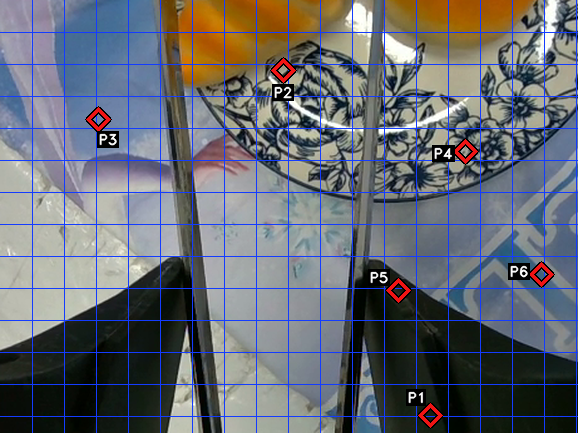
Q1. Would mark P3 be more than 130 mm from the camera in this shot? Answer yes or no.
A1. yes

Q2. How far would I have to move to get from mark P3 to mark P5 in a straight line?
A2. roughly 233 mm

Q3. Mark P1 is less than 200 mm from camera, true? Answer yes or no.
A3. yes

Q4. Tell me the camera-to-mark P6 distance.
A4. 271 mm from the camera.

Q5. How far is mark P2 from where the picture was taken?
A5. 260 mm.

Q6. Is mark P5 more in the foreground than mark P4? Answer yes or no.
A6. yes

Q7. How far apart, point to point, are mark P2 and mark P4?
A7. Straight line: 103 mm.

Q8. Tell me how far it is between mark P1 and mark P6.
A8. My estimate is 221 mm.

